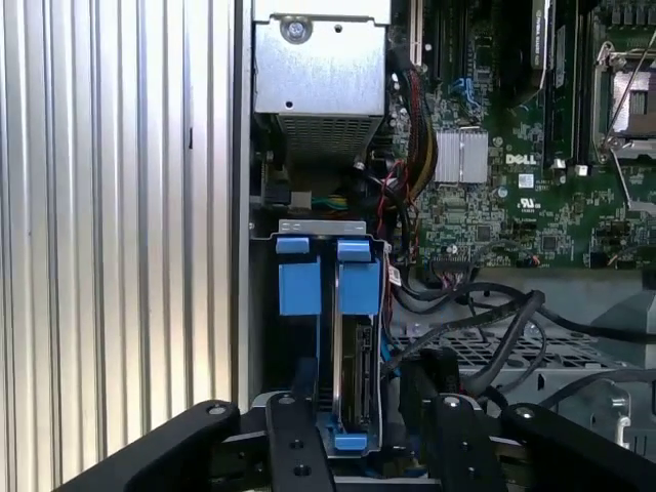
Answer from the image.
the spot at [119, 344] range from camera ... 14.0 in.
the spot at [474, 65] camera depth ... 13.2 in.
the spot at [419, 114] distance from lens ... 10.5 in.
